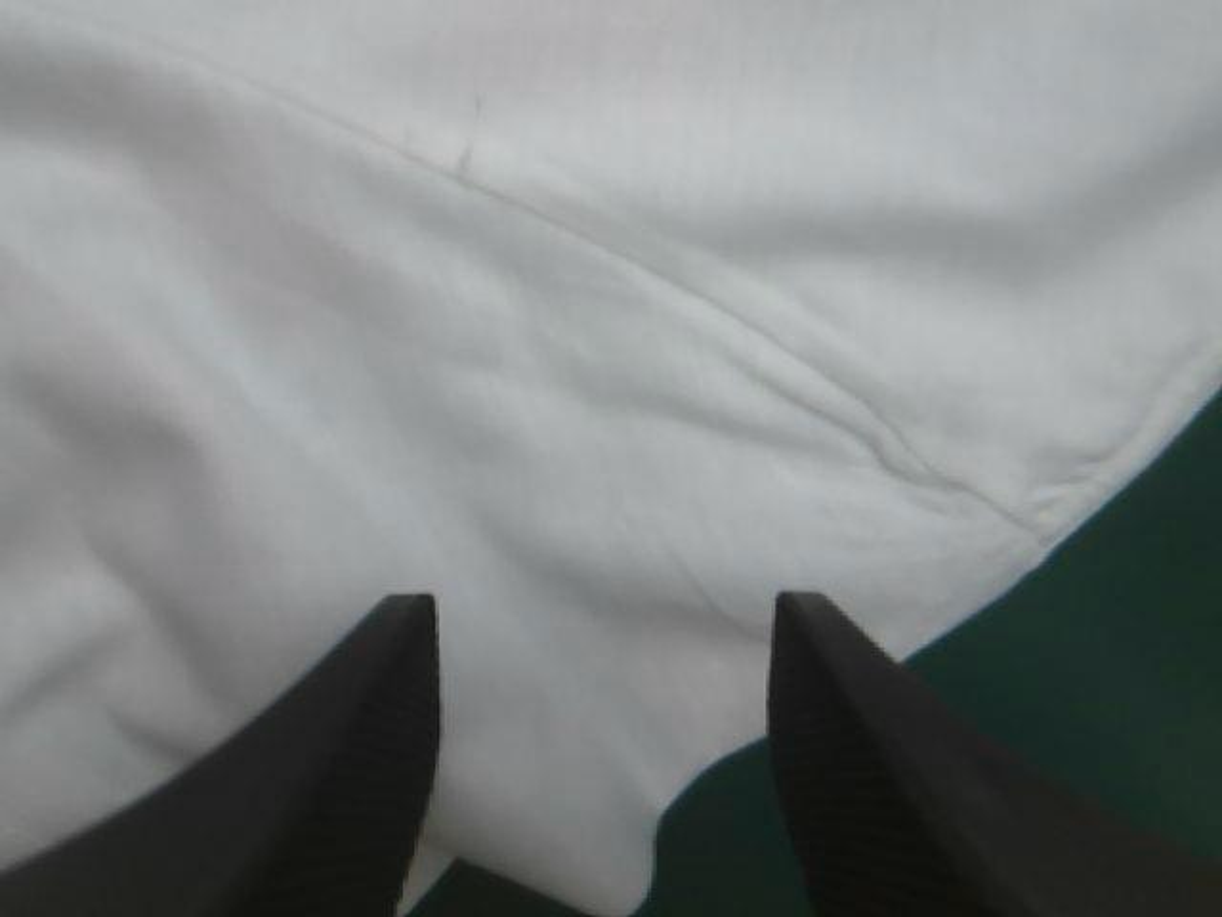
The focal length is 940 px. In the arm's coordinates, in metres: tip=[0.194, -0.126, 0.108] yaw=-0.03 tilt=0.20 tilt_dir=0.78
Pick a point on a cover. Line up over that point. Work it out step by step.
Cover: pixel (936, 545)
Spot straight below the gripper: (582, 556)
Offset right in the image ≈ 0.060 m
Offset up in the image ≈ -0.002 m
Image right, in the arm's axes = (cos(yaw), sin(yaw)) = (cos(-0.03), sin(-0.03)) = (1.000, -0.030)
Image up, in the arm's axes = (-sin(yaw), cos(yaw)) = (0.030, 1.000)
Move = offset right × image right + offset up × image up = 0.060 × (1.000, -0.030) + (-0.002) × (0.030, 1.000) = (0.060, -0.004) m
Goal = tip + move = (0.194, -0.126) + (0.060, -0.004) = (0.254, -0.130) m
Length of the move = √(0.060² + (-0.004)²) = 0.060 m
Already lined up (within 0.02 m)? 0.060 ≥ 0.02, so no
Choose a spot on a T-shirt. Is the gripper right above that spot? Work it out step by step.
T-shirt: pixel (573, 287)
Spot straight below the gripper: (582, 556)
Offset right in the image ≈ 0.001 m
Offset up in the image ≈ 0.043 m
Image right, in the arm's axes = (cos(yaw), sin(yaw)) = (cos(-0.03), sin(-0.03)) = (1.000, -0.030)
Image up, in the arm's axes = (-sin(yaw), cos(yaw)) = (0.030, 1.000)
Move = offset right × image right + offset up × image up = 0.001 × (1.000, -0.030) + 0.043 × (0.030, 1.000) = (0.002, 0.043) m
Goal = tip + move = (0.194, -0.126) + (0.002, 0.043) = (0.196, -0.083) m
Length of the move = √(0.002² + 0.043²) = 0.043 m
Lined up (within 0.02 m)? 0.043 ≥ 0.02, so no
